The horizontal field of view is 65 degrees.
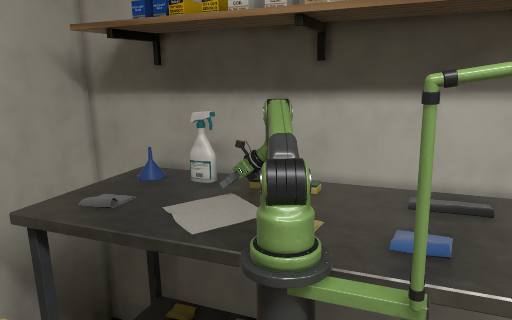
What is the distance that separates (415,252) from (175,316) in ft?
4.49

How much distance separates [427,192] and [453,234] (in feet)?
1.75

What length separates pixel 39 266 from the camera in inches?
50.71

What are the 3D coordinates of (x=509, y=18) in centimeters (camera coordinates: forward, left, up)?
(119.1, -75.0, 41.8)

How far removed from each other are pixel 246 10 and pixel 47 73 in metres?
0.98

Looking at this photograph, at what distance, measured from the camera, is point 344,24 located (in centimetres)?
137.7

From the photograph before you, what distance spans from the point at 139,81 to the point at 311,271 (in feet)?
4.42

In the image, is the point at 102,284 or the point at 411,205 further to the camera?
the point at 102,284

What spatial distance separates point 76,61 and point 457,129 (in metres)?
1.59

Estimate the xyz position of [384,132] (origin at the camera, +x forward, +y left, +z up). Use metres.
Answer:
(1.401, -0.447, 0.096)

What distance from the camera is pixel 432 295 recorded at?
78.2 cm

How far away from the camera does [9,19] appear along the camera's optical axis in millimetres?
1516

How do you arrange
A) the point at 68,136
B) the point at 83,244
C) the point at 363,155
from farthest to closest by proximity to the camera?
the point at 83,244 > the point at 68,136 > the point at 363,155

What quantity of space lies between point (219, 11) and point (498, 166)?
100.5 cm

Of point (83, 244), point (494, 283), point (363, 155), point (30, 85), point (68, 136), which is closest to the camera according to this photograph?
point (494, 283)

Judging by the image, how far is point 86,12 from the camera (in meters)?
1.79

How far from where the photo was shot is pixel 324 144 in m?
1.49

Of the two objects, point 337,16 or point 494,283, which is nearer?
point 494,283

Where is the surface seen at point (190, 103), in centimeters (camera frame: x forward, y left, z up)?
(168.3, 27.4, 23.6)

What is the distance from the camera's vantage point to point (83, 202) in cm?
128.9

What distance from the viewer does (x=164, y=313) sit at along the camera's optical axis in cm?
175.7

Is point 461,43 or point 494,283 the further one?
point 461,43

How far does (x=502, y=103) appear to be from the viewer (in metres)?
1.24
